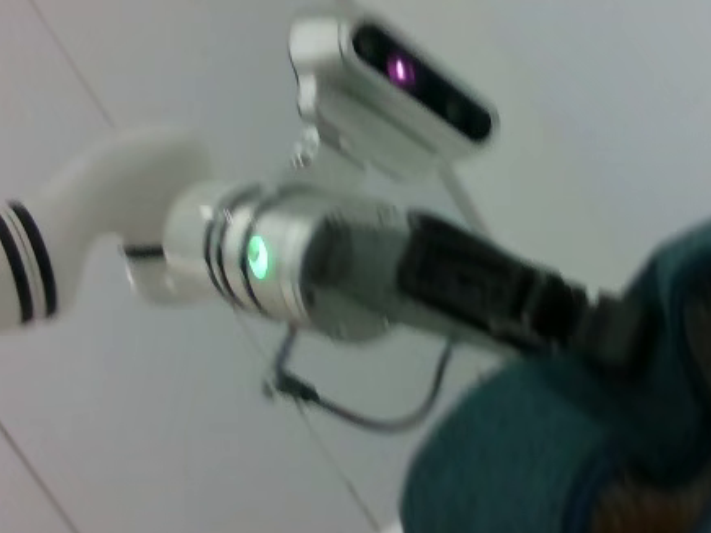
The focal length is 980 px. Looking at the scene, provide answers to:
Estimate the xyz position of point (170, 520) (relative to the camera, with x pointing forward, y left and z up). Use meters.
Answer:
(1.545, 0.286, -0.395)

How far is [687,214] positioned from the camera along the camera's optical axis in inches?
37.77

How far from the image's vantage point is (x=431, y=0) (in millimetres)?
1194

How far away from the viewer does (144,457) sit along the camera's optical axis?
60.24 inches

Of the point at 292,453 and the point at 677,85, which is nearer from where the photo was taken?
the point at 677,85

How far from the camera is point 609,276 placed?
1240 mm

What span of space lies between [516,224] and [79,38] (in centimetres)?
67.6

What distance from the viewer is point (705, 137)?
855 mm

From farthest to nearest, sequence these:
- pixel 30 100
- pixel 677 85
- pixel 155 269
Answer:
pixel 30 100 → pixel 677 85 → pixel 155 269

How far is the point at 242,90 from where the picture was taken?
4.923ft

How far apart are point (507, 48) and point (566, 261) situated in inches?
14.43

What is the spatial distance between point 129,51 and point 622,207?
0.77 m

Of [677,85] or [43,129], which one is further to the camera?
[43,129]

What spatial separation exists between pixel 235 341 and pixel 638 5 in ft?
2.95

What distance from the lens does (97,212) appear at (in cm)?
49.2

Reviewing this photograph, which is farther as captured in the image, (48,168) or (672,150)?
(48,168)

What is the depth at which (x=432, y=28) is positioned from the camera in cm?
124.9

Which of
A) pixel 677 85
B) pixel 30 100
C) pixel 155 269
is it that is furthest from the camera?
pixel 30 100

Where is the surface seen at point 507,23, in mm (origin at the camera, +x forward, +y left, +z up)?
(1039, -160, 254)

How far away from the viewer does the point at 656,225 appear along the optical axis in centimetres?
103.4

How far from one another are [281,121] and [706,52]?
0.83 metres

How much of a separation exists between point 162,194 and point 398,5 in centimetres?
87.6

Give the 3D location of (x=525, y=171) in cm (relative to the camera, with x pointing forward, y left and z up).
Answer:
(127.0, -22.0, 12.3)
